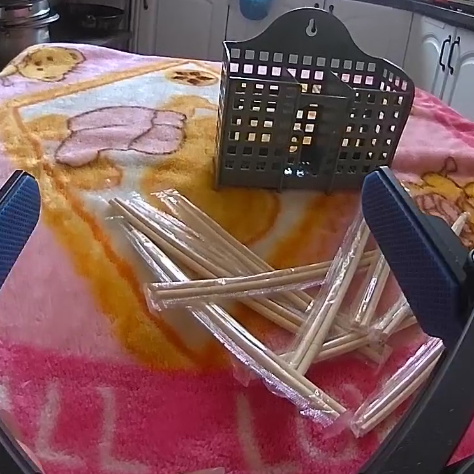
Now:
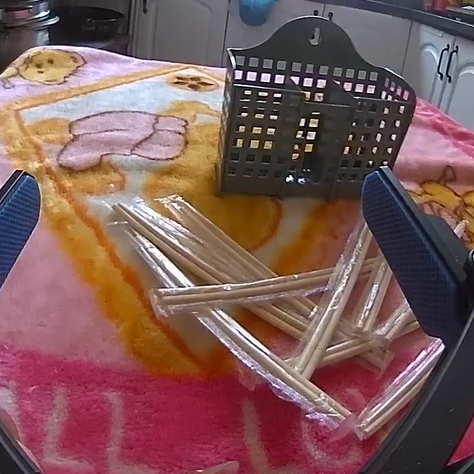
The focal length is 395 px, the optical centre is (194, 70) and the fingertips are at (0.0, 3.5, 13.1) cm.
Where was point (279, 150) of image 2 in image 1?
[276, 142]
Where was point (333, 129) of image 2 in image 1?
[331, 121]
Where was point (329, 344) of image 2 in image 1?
[326, 339]
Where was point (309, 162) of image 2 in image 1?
[308, 155]
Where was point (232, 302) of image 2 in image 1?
[227, 296]
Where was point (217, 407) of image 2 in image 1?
[211, 402]
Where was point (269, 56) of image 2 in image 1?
[265, 48]
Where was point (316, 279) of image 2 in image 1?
[314, 273]
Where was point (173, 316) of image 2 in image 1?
[167, 311]
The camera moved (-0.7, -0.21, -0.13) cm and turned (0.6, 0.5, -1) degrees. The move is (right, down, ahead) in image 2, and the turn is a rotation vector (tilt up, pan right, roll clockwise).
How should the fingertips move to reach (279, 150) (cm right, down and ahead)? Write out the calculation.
Same point in image 1: (276, 142)
Lens distortion: small
Corrected for the turn = (276, 142) rotated by (-0.6, -0.5, 1) degrees = (271, 148)
Parallax in x = 271 - 279 = -8 px, too small to triangulate
Estimated depth ≈ 33.4 cm
Right of the camera ≈ 7.4 cm
Down from the camera ≈ 6.9 cm
Offset = (right, down, depth) - fingertips = (7.4, 6.9, 33.4) - (0.0, 3.5, 13.1) = (7.4, 3.4, 20.3) cm
If I closed now, would that point be between the fingertips? no
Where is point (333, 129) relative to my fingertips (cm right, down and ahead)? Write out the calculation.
Same point in image 1: (331, 121)
Lens distortion: small
Corrected for the turn = (331, 121) rotated by (-0.6, -0.5, 1) degrees = (326, 127)
Parallax in x = 326 - 333 = -7 px, too small to triangulate
Estimated depth ≈ 32.9 cm
Right of the camera ≈ 12.2 cm
Down from the camera ≈ 5.2 cm
Offset = (right, down, depth) - fingertips = (12.2, 5.2, 32.9) - (0.0, 3.5, 13.1) = (12.2, 1.7, 19.8) cm
If I closed now, would that point be between the fingertips? no
